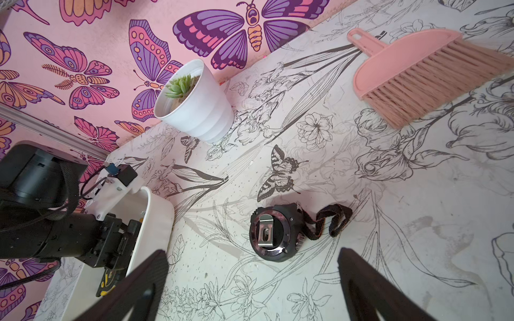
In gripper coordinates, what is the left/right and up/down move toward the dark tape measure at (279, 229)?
right: 29 mm, down: 71 mm
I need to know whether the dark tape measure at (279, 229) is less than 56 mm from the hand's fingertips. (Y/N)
N
